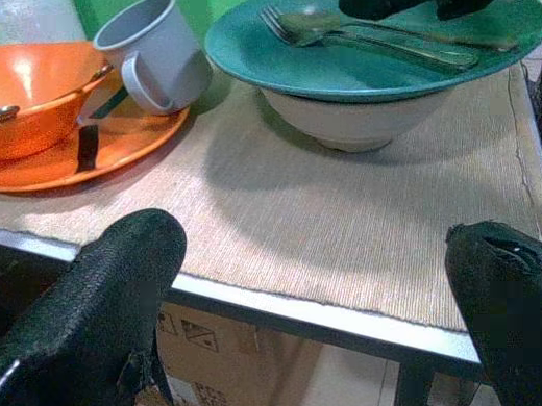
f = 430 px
**Question:** From where this photo was taken, how far away is the white bowl at (346, 125)? In centimetres, please. Return JSON.
**Answer:** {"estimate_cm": 24.9}

**Question:** Are the camera and the spot at pixel (456, 29) separated by more than 10cm? Return JSON.
**Answer:** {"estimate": true}

**Question:** Is the spot at pixel (443, 153) farther from the camera than the spot at pixel (195, 269)? Return JSON.
**Answer:** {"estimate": true}

**Question:** Tell me how far into the scene the spot at pixel (464, 262) sits, measured from the camera. In centimetres, please. Return JSON.
**Answer:** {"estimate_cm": 9.0}

**Question:** How far away from the viewer does the spot at pixel (56, 192) sit? In centimetres, please. Return JSON.
**Answer:** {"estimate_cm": 30.6}

**Question:** What's the camera depth reading for the spot at pixel (269, 172)? In centimetres, please. Return JSON.
**Answer:** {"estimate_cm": 29.9}

**Question:** How far is the white bowl at (346, 125) to the spot at pixel (443, 153)? In centimetres, please. Return JSON.
**Answer:** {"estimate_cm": 9.1}

